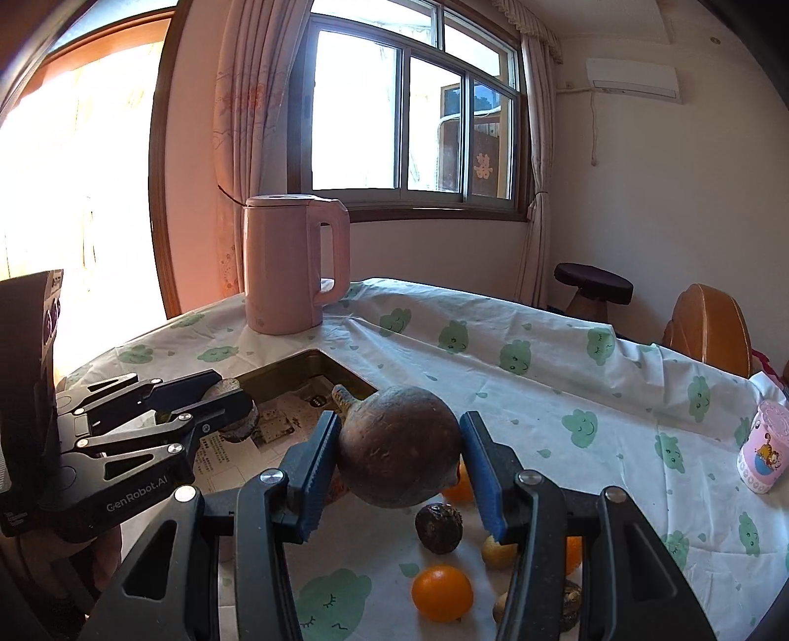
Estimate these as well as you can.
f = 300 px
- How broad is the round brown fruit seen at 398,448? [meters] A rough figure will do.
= 0.04
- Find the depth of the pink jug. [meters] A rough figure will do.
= 0.45
